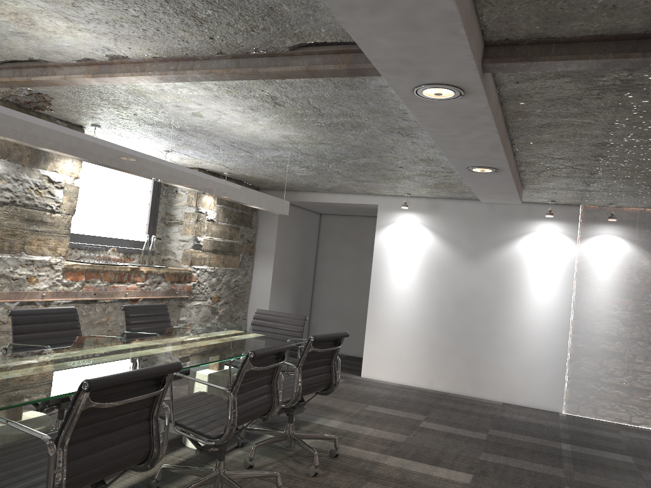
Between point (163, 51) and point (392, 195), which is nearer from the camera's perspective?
point (163, 51)

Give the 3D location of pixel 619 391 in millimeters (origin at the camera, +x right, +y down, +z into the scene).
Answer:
(925, 463, 1773)

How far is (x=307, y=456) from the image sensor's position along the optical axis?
3.70 meters

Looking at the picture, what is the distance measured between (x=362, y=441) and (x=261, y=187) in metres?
3.80

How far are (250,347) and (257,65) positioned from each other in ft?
5.68

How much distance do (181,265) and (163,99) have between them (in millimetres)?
2883

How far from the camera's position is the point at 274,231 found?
281 inches

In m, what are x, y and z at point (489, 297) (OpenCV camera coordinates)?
(1.78, 0.58, 6.12)

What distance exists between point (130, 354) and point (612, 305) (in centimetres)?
223

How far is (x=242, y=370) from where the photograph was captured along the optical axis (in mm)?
2599

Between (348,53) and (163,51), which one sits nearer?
(348,53)

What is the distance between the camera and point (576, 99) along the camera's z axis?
8.62 ft

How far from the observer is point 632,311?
1.66m

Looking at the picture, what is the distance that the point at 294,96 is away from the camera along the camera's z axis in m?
3.03

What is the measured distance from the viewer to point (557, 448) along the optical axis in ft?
14.7

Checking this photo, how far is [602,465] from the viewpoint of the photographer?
80.6 inches

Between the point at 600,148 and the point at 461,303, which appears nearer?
the point at 600,148

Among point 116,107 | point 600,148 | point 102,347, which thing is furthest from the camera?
point 116,107

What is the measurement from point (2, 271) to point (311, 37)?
2931 millimetres

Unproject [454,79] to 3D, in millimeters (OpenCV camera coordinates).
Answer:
(490, -625, 2134)

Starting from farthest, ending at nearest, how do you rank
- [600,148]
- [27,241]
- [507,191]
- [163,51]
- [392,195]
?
[392,195] → [507,191] → [27,241] → [600,148] → [163,51]

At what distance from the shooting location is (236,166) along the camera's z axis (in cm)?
561

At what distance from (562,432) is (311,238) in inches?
168
